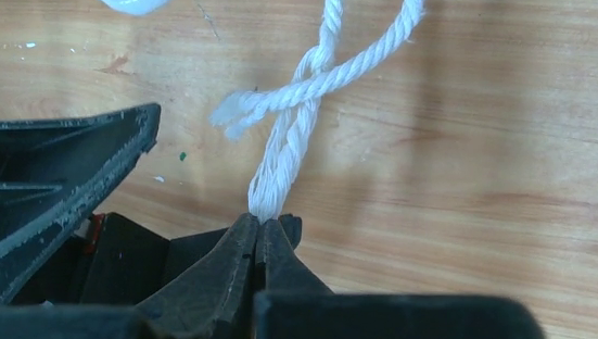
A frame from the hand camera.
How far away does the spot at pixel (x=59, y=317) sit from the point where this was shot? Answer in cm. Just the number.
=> 3.3
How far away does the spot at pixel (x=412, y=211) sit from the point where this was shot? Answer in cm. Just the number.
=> 22.3
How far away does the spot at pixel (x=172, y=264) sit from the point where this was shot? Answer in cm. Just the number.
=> 22.7
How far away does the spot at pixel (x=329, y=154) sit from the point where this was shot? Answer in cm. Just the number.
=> 23.2
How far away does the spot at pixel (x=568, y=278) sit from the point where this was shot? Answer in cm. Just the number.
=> 20.4
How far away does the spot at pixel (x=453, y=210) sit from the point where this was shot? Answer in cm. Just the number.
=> 21.5
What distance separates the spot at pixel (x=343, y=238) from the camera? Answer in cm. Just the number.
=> 24.2
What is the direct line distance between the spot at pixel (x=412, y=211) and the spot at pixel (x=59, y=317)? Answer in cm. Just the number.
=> 20.3
